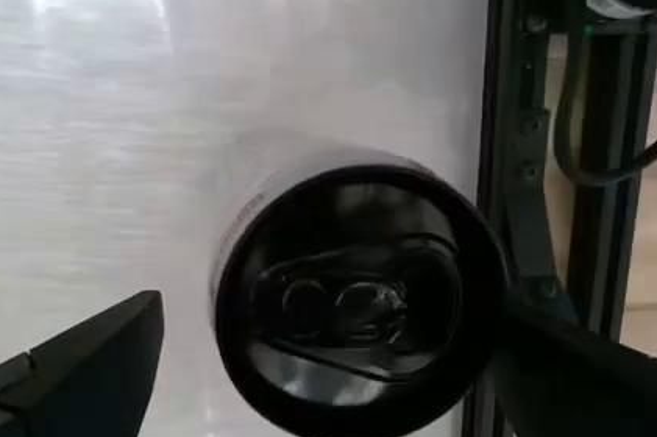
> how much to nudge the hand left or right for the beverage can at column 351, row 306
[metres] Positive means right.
0.004
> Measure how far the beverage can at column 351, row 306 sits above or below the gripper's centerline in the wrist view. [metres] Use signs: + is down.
-0.008
